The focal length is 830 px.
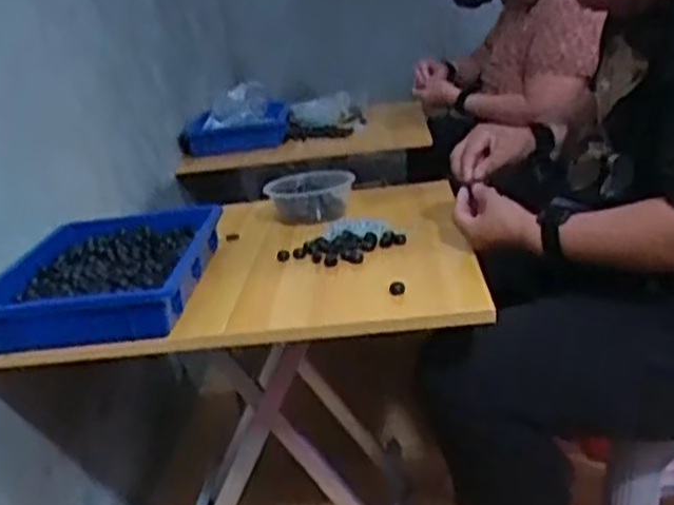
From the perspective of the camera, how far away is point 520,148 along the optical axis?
1098 millimetres

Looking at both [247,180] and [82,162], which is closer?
[82,162]

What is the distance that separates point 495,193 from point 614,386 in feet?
0.901

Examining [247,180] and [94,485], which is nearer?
[94,485]

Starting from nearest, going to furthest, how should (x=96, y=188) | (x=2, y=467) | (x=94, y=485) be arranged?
(x=2, y=467), (x=94, y=485), (x=96, y=188)

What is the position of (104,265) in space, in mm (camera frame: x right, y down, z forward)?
(-313, 17, 1107)

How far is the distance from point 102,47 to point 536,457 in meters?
0.981

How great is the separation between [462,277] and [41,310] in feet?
1.658

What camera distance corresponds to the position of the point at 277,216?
1322mm

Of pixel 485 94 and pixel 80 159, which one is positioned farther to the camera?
pixel 485 94

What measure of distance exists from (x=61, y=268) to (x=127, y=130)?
0.523 m

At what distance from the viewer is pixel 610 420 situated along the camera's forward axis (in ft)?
3.447

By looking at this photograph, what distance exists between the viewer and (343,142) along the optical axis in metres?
2.032

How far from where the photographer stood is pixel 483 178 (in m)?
1.081

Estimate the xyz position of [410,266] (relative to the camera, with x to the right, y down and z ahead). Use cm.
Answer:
(9.4, 1.7, 106.0)

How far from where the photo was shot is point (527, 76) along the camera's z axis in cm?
189.3

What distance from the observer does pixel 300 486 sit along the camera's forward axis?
150.0 cm

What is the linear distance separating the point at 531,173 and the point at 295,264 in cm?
33.4

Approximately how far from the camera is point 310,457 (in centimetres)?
117.2

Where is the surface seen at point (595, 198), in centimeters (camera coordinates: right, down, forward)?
(32.5, -6.8, 105.1)

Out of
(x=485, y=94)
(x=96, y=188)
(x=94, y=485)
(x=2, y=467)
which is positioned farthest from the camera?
(x=485, y=94)

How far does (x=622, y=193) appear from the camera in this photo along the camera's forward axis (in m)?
1.033

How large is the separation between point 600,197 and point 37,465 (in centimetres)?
81.2
